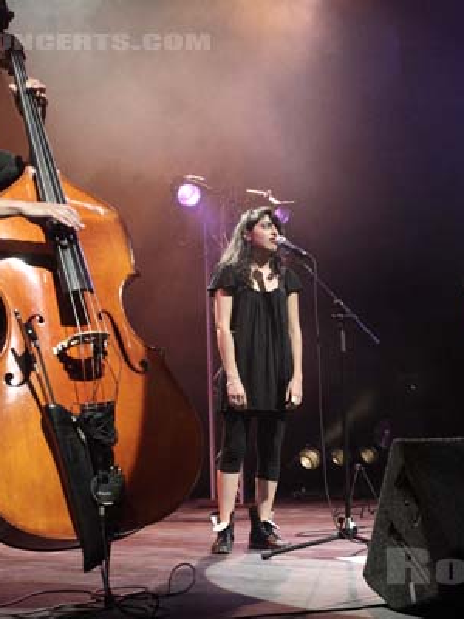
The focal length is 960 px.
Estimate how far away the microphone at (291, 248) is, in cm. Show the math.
Edge pixels: (277, 237), (309, 258)
Actual size across the line of sight ≈ 17.5 cm
Size in the image = √((309 - 277)² + (258 - 237)²) = 38 px
Depth = focal length · actual size / size in the image = 960 · 17.5 / 38 = 442.1 cm
